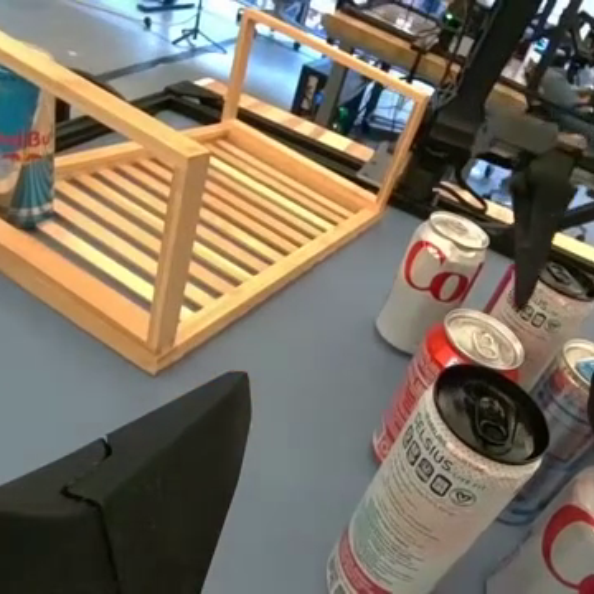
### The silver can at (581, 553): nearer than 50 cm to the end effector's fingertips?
yep

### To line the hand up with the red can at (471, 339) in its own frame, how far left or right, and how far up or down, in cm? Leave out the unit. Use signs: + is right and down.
+4.9, +7.5

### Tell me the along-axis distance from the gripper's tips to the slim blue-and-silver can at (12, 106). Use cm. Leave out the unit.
28.4

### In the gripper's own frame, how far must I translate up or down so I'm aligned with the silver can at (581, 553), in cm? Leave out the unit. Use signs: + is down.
+15.1

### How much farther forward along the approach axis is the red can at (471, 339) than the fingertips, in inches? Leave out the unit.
7.8

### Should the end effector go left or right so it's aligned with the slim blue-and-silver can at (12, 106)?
left

